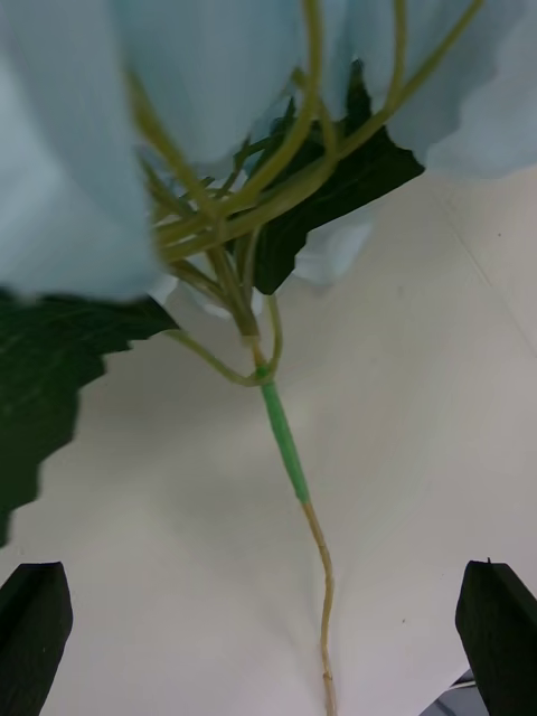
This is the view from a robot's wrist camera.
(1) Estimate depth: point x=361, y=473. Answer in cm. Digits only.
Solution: 17.8
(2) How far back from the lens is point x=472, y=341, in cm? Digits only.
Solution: 17.3
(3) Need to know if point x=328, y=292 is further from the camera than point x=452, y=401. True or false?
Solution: false
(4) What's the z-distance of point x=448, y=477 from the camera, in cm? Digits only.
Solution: 18.8
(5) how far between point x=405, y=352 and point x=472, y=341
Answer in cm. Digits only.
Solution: 2.9
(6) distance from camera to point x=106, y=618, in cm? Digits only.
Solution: 16.9
